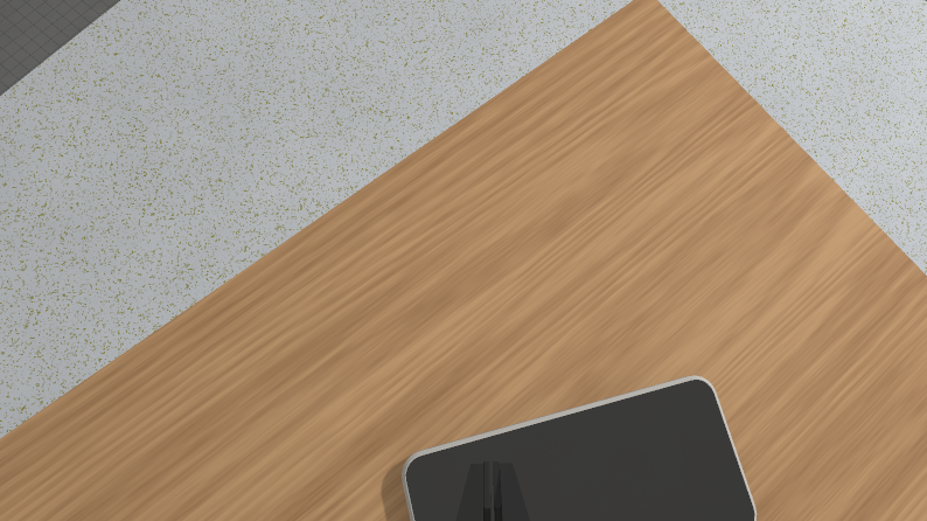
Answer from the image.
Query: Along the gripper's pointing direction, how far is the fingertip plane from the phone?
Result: approximately 6.1 centimetres
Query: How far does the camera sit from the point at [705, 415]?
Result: approximately 25.4 centimetres
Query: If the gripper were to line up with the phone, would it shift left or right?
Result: right
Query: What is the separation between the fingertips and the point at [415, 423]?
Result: approximately 8.5 centimetres
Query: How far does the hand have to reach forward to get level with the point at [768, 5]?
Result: approximately 19.6 centimetres
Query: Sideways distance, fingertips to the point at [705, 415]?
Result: 10.2 centimetres to the right
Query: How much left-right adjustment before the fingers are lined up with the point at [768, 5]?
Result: 17.1 centimetres to the right
